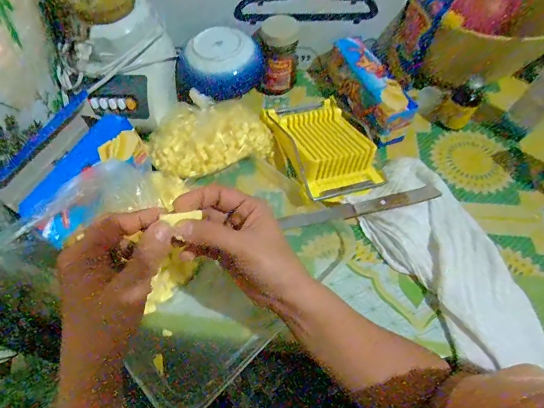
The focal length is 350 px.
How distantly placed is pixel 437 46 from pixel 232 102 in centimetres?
31.1

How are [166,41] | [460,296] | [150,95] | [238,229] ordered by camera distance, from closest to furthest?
[238,229] → [460,296] → [150,95] → [166,41]

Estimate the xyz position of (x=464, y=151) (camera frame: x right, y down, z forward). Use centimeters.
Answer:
(30.5, -8.0, 59.7)

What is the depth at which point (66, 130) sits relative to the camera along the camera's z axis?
454 mm

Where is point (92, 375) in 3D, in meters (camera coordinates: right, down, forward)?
(-0.188, 0.180, 0.332)

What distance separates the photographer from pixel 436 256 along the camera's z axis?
1.442ft

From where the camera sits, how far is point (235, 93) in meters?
0.56

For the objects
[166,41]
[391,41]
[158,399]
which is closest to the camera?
[158,399]

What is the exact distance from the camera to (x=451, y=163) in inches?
21.19

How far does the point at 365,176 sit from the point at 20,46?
0.46m

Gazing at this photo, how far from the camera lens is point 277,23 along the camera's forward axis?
1.823 ft

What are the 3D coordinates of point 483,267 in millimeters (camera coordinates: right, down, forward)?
(248, 78, 433)

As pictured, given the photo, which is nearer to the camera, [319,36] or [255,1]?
[255,1]

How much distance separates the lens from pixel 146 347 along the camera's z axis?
0.37m

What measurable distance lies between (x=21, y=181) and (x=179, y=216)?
10.78 inches

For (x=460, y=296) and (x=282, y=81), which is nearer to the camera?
(x=460, y=296)

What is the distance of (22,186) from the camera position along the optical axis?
1.337 ft

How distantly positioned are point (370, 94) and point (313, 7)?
15.8 cm

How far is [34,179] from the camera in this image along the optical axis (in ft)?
1.38

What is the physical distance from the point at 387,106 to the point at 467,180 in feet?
0.51

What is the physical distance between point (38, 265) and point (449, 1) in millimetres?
617

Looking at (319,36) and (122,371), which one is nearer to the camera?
(122,371)

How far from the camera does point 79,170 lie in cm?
39.4
